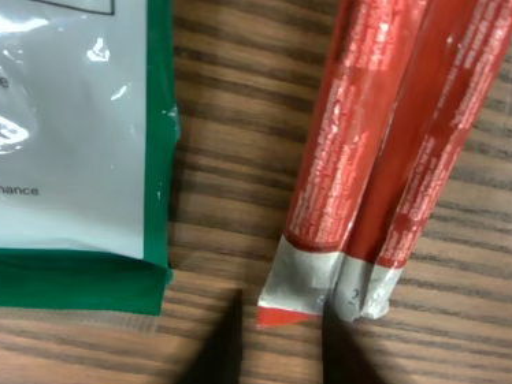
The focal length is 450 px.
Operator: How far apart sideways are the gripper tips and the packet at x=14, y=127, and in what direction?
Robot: 46 mm left.
